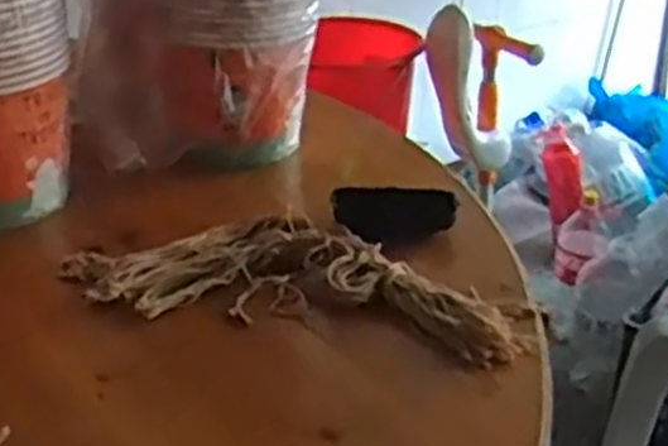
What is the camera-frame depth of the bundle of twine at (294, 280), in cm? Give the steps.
Opposite edges: (59, 268), (532, 338)
Actual size across the view ≈ 38.1 cm
Size in pixels = √((532 − 59)² + (338 − 268)²) = 478 px
Focal length ≈ 960 px
Depth = focal length × actual size ÷ size in pixels = 960 × 38.1 ÷ 478 = 76.5 cm
